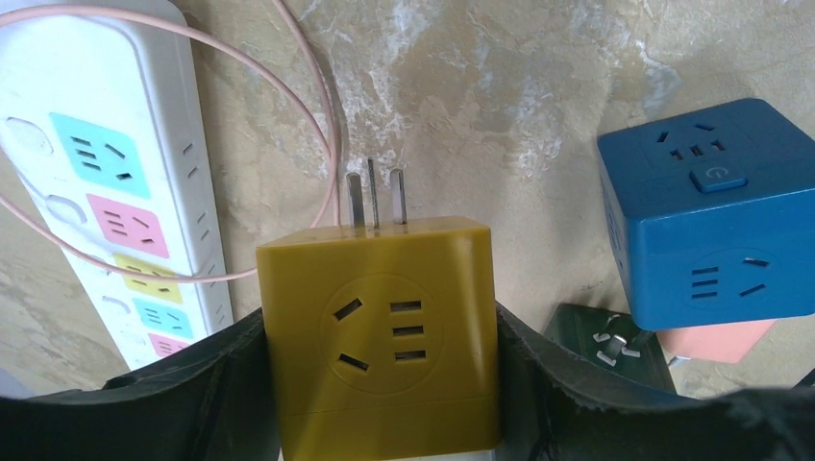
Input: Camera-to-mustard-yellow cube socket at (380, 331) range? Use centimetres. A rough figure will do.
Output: 10 cm
